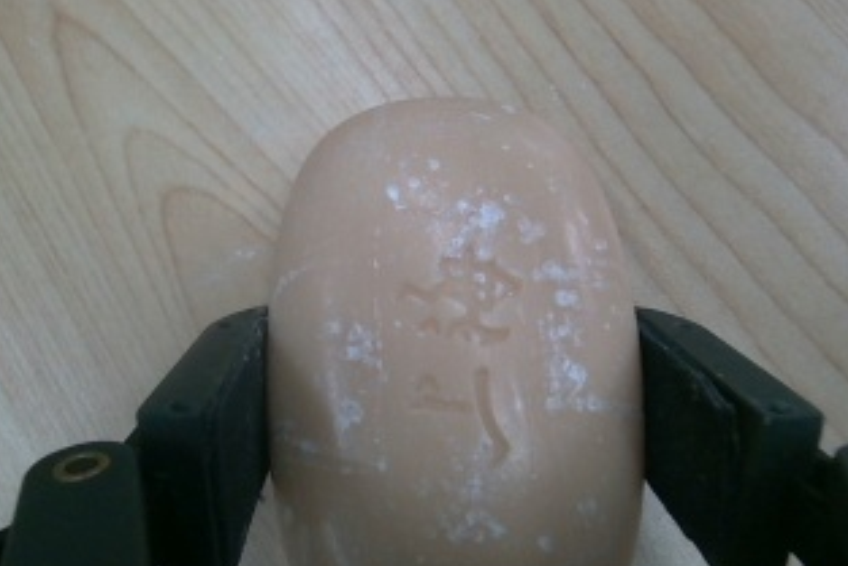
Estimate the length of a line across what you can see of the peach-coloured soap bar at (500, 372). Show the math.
Real span ≈ 5.1 cm
Edge pixels: (269, 372), (638, 372)
Span in the image = 638 - 269 = 369 px
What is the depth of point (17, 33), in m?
0.121
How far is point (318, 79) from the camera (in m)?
0.119
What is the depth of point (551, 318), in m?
0.078
